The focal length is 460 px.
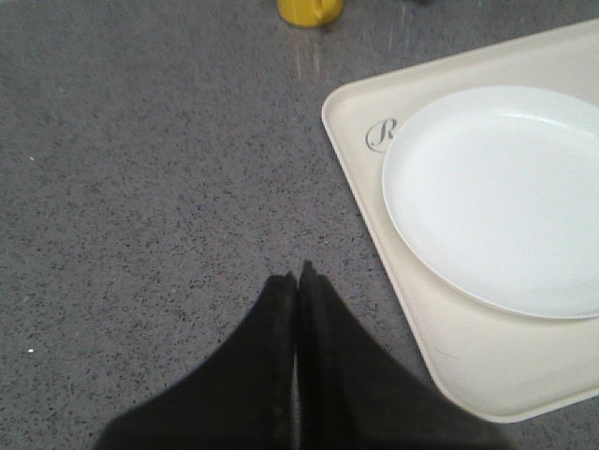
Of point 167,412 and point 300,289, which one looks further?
point 300,289

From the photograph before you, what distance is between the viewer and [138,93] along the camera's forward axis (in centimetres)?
43.8

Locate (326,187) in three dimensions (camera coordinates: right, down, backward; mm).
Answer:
(20, -13, -350)

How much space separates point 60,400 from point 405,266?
22.5cm

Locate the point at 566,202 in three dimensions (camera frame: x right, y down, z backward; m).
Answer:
(0.183, -0.001, -0.319)

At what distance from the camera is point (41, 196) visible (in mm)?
371

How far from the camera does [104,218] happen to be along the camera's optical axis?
13.84 inches

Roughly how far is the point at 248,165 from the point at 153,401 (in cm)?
31.4

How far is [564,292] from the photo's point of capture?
0.915 ft

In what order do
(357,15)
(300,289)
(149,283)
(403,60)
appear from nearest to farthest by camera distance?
(300,289) < (149,283) < (403,60) < (357,15)

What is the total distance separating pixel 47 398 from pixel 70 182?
172mm

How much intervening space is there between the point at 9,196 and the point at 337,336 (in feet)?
1.24

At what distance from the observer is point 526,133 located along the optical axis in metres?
0.36

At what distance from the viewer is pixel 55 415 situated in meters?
0.27

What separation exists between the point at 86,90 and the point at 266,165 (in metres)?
0.21

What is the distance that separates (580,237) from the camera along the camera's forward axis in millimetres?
301

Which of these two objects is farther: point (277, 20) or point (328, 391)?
point (277, 20)

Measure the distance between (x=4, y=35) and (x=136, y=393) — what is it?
456mm

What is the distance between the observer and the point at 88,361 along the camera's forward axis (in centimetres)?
28.6

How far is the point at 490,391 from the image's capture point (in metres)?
0.25

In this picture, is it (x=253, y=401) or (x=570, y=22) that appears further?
(x=570, y=22)

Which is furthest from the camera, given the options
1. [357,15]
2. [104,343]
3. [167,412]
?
[357,15]

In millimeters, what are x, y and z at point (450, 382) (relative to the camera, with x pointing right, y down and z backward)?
(83, 99, -256)
